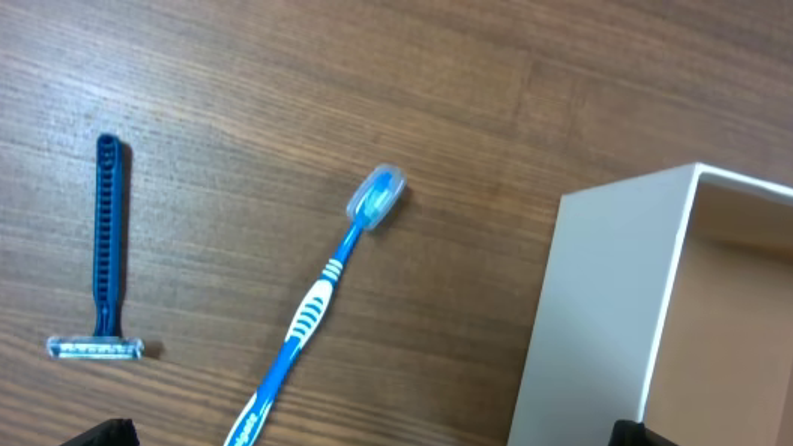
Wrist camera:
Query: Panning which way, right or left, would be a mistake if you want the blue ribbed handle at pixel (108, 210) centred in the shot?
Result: right
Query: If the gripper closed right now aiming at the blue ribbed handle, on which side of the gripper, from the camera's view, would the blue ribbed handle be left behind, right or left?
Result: left
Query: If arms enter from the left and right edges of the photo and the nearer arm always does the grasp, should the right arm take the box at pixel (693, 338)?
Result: yes
